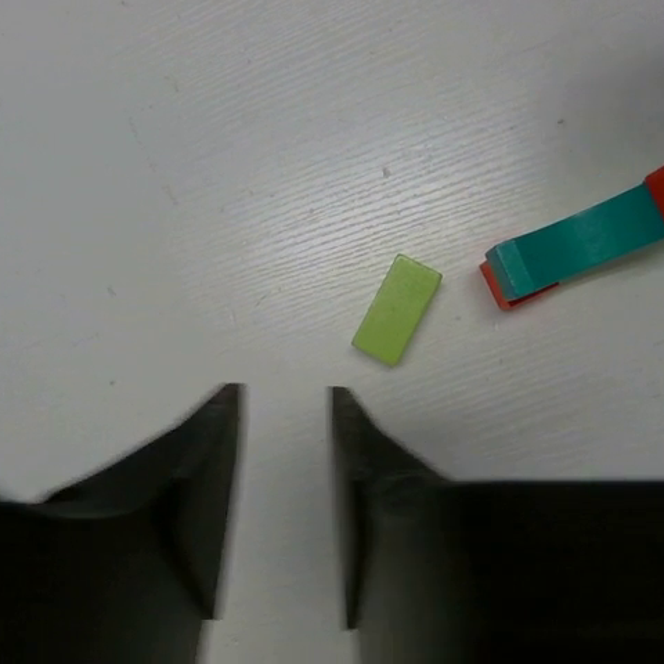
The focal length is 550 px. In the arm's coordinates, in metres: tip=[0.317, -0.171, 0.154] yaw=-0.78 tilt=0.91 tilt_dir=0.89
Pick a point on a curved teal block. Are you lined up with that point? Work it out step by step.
Curved teal block: pixel (540, 259)
Where the gripper would land, going straight down: (328, 372)
Offset right in the image: about 0.095 m
Offset up in the image: about 0.052 m
Image right, in the arm's axes = (cos(yaw), sin(yaw)) = (cos(-0.78), sin(-0.78)) = (0.711, -0.703)
Image up, in the arm's axes = (-sin(yaw), cos(yaw)) = (0.703, 0.711)
Move = offset right * image right + offset up * image up = 0.095 * (0.711, -0.703) + 0.052 * (0.703, 0.711) = (0.104, -0.030) m
New position = tip + move = (0.317, -0.171) + (0.104, -0.030) = (0.421, -0.201) m
Distance to move = sqrt(0.104^2 + (-0.030)^2) = 0.108 m
Lined up (within 0.02 m)? 0.108 >= 0.02, so no
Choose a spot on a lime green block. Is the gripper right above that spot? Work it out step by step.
Lime green block: pixel (407, 289)
Where the gripper would land, going straight down: (328, 372)
Offset right in the image: about 0.040 m
Offset up in the image: about 0.042 m
Image right, in the arm's axes = (cos(yaw), sin(yaw)) = (cos(-0.78), sin(-0.78)) = (0.711, -0.703)
Image up, in the arm's axes = (-sin(yaw), cos(yaw)) = (0.703, 0.711)
Move = offset right * image right + offset up * image up = 0.040 * (0.711, -0.703) + 0.042 * (0.703, 0.711) = (0.058, 0.002) m
New position = tip + move = (0.317, -0.171) + (0.058, 0.002) = (0.375, -0.169) m
Distance to move = sqrt(0.058^2 + 0.002^2) = 0.058 m
Lined up (within 0.02 m)? 0.058 >= 0.02, so no
